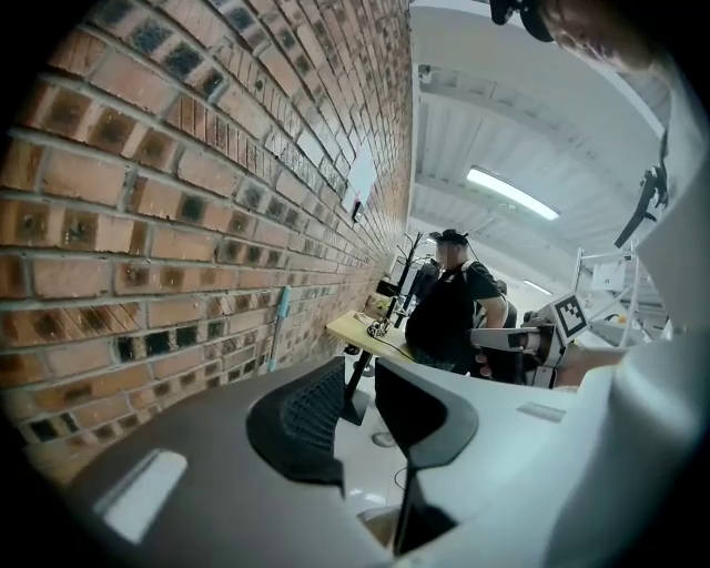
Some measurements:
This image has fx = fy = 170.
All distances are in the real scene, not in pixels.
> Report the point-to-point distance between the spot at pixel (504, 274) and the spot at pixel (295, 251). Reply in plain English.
The spot at pixel (504, 274) and the spot at pixel (295, 251) sit about 4.8m from each other.
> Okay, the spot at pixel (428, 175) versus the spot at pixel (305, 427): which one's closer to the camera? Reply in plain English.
Between the spot at pixel (428, 175) and the spot at pixel (305, 427), the one that comes first in depth is the spot at pixel (305, 427).
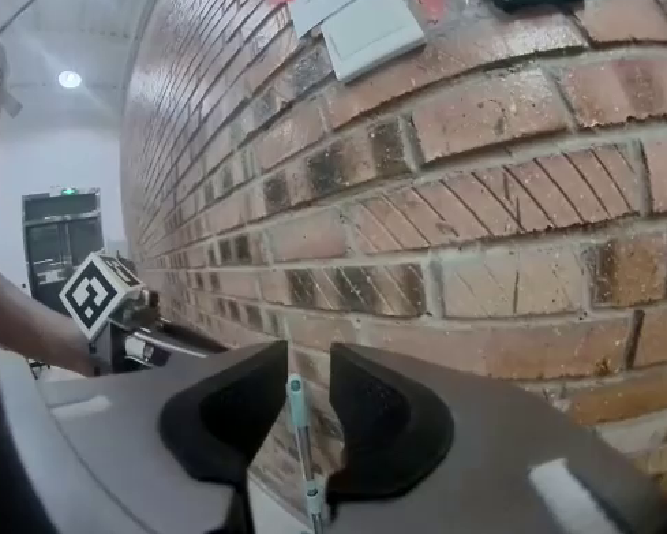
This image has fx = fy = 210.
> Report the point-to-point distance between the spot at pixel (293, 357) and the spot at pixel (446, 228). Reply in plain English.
The spot at pixel (293, 357) and the spot at pixel (446, 228) sit about 0.3m from each other.
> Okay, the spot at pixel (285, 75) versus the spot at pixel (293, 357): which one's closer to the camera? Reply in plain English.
Between the spot at pixel (285, 75) and the spot at pixel (293, 357), the one that comes first in depth is the spot at pixel (285, 75).
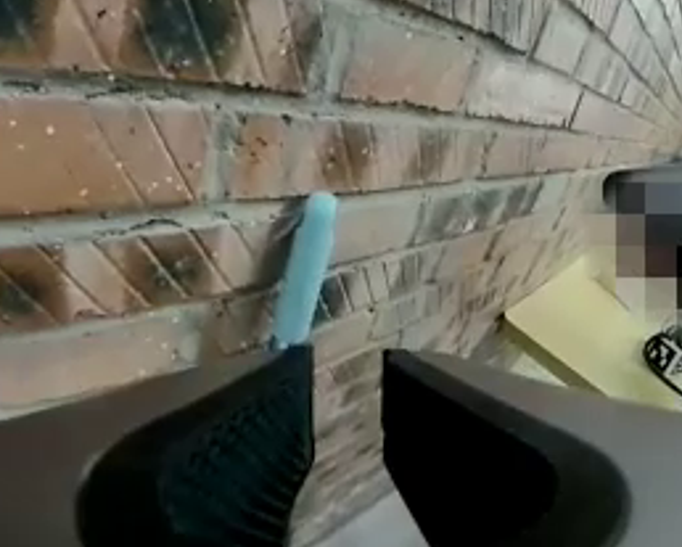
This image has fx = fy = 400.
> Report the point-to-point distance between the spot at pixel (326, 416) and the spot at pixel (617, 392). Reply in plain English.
The spot at pixel (326, 416) and the spot at pixel (617, 392) sit about 0.5m from each other.
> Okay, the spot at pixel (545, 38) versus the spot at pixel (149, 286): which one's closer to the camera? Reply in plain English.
Between the spot at pixel (545, 38) and the spot at pixel (149, 286), the one that comes first in depth is the spot at pixel (149, 286).
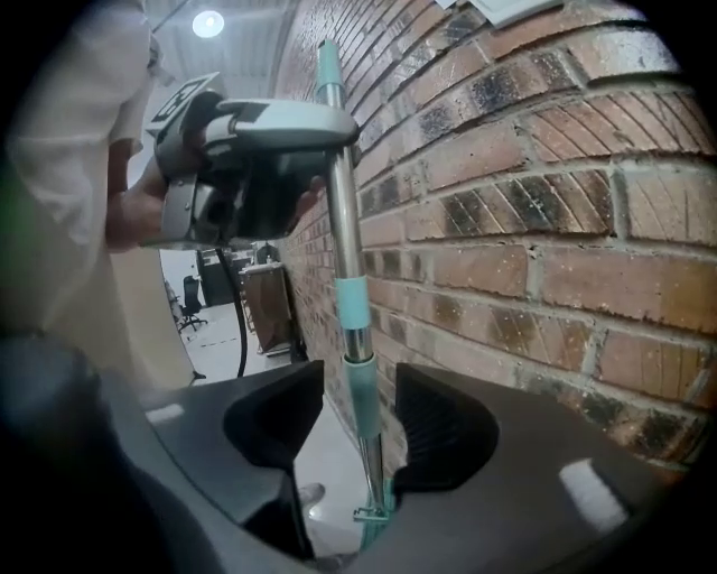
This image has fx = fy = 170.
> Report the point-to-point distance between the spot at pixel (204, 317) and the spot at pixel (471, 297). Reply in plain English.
The spot at pixel (204, 317) and the spot at pixel (471, 297) sit about 5.0m from each other.
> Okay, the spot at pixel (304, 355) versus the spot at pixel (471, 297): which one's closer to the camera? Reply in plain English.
Between the spot at pixel (304, 355) and the spot at pixel (471, 297), the one that comes first in depth is the spot at pixel (471, 297).
